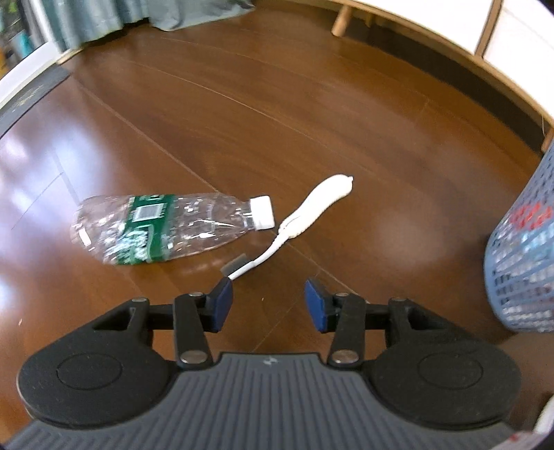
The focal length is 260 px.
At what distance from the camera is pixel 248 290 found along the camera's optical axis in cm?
24.3

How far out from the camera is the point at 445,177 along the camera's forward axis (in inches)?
12.07

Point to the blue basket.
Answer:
[522,249]

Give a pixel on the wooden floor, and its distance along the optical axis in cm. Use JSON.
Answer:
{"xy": [311, 114], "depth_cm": 36.3}

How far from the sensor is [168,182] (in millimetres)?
308

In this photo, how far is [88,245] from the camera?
221 mm

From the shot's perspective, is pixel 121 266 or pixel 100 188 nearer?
pixel 121 266

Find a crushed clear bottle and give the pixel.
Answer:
(166, 228)

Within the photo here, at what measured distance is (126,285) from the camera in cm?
24.7

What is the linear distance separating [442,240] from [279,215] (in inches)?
7.86

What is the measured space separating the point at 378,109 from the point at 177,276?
392mm

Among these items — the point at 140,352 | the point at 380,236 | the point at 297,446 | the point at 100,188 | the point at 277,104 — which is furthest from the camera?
the point at 277,104

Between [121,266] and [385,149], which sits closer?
[121,266]

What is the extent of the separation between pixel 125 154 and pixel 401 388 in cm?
41.3

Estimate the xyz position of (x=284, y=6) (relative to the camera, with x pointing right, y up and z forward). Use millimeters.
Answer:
(53, 852, 723)

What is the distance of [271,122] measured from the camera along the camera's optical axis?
35.5 centimetres

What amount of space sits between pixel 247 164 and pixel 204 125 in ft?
0.356

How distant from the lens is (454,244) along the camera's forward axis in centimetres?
25.7

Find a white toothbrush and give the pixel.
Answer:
[305, 215]

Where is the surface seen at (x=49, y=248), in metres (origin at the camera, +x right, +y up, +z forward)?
(-0.315, -0.031, 0.265)

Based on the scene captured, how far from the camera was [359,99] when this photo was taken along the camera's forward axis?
1.273 feet
